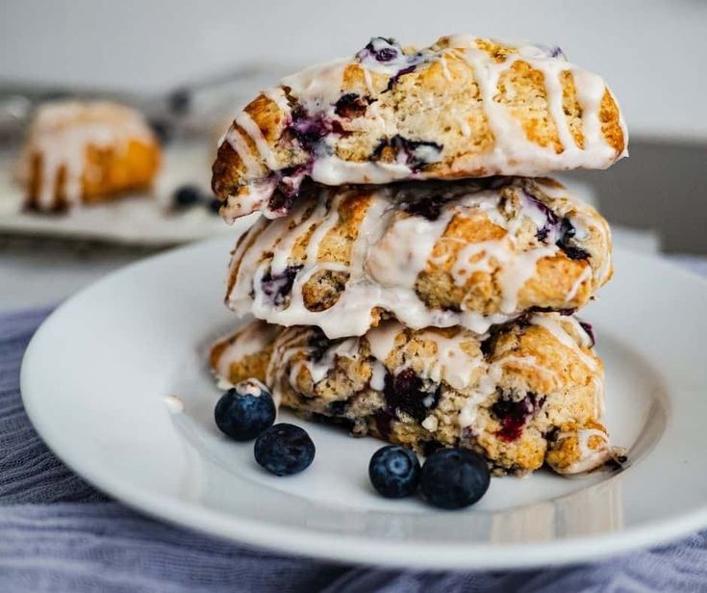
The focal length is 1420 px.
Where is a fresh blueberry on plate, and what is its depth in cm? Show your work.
Location: (454, 478)
Edge pixels: (420, 483), (489, 473)
Size in pixels = sqrt((489 - 420)^2 + (483 - 473)^2) = 70 px
Real size ≈ 1.6 cm
Distance from the camera = focal length * real size / size in pixels = 1420 * 1.6 / 70 = 32.5 cm
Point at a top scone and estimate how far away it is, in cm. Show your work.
Location: (417, 122)
Edge pixels: (218, 148), (614, 99)
Size in pixels = sqrt((614 - 218)^2 + (148 - 99)^2) = 399 px
Real size ≈ 9.6 cm
Distance from the camera = focal length * real size / size in pixels = 1420 * 9.6 / 399 = 34.2 cm
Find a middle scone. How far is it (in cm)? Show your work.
Location: (422, 255)
Edge pixels: (232, 270), (610, 241)
Size in pixels = sqrt((610 - 232)^2 + (270 - 241)^2) = 379 px
Real size ≈ 9.3 cm
Distance from the camera = focal length * real size / size in pixels = 1420 * 9.3 / 379 = 34.8 cm
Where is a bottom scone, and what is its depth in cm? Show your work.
Location: (441, 385)
Edge pixels: (211, 356), (600, 408)
Size in pixels = sqrt((600 - 211)^2 + (408 - 356)^2) = 392 px
Real size ≈ 9.8 cm
Distance from the camera = focal length * real size / size in pixels = 1420 * 9.8 / 392 = 35.5 cm
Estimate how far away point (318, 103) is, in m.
0.343
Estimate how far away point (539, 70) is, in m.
0.342
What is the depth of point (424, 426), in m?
0.351
